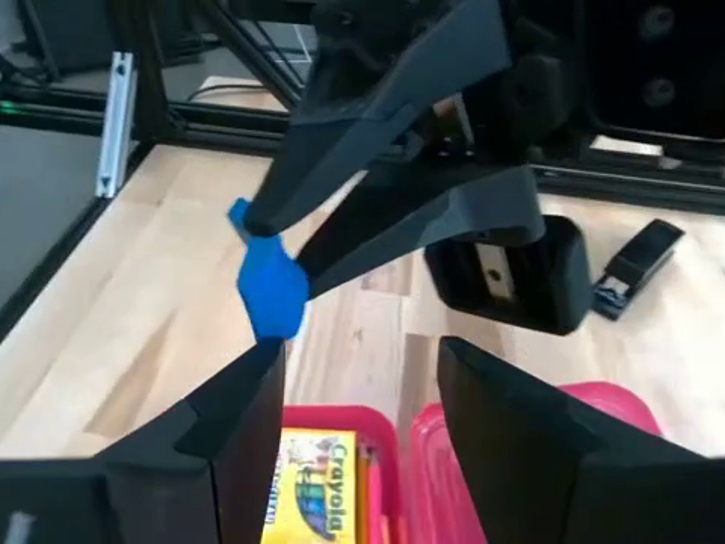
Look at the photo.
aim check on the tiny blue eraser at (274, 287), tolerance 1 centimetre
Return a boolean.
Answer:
False
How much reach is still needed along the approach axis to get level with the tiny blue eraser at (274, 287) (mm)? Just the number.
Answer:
10
